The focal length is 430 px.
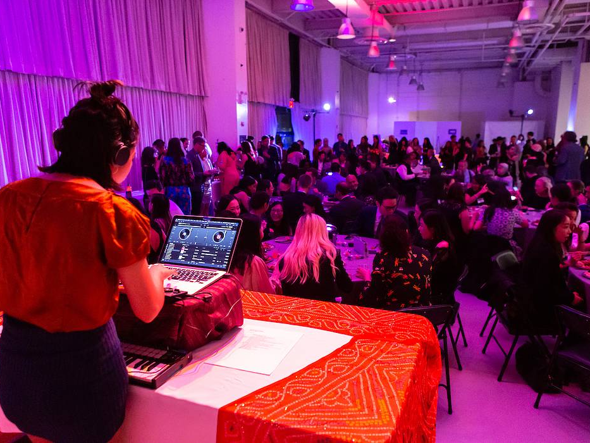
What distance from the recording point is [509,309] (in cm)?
328

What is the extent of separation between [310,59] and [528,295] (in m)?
12.4

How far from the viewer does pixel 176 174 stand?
20.6 feet

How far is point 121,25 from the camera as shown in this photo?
7169 mm

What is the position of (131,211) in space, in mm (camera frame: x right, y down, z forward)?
(-429, -26, 1129)

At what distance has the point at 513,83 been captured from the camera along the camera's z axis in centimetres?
1969

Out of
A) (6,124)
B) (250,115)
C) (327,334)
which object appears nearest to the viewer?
(327,334)

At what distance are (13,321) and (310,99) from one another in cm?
1365

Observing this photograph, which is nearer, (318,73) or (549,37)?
(549,37)

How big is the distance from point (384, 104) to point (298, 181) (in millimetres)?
17418

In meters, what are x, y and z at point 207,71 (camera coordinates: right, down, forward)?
(-1.92, -3.27, 9.38)

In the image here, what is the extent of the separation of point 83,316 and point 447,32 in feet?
50.0

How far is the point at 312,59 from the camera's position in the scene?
14210mm

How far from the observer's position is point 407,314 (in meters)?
1.82

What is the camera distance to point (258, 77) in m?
10.9

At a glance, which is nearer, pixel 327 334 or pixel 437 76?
pixel 327 334

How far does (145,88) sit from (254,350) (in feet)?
24.4

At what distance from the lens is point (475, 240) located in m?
4.64

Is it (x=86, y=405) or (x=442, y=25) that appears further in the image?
(x=442, y=25)

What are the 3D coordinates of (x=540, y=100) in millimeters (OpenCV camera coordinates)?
(11182, -5488, 19246)

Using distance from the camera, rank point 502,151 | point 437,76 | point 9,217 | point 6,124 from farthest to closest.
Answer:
point 437,76, point 502,151, point 6,124, point 9,217

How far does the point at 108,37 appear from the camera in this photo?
6.96 m

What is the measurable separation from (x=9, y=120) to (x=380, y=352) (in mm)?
6113
